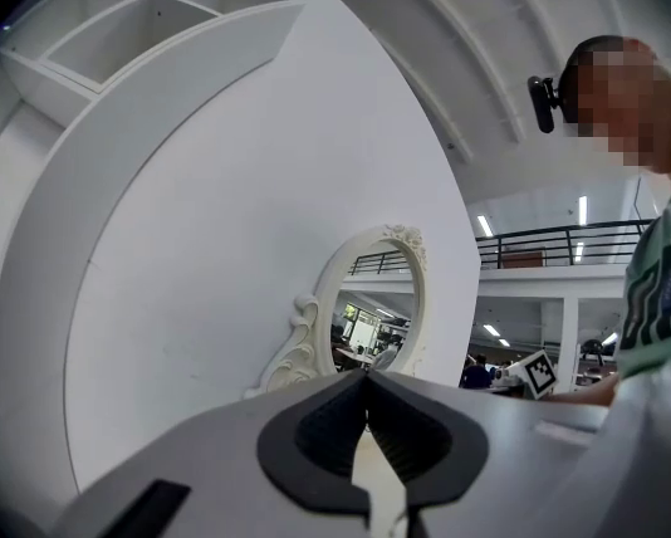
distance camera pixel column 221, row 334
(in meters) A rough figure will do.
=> 0.42 m
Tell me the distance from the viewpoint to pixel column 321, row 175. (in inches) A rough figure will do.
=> 23 in
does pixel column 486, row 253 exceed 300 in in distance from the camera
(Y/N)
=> N
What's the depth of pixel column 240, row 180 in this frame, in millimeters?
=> 462 mm
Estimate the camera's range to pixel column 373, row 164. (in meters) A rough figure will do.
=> 0.71 m
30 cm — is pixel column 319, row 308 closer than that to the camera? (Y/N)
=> N
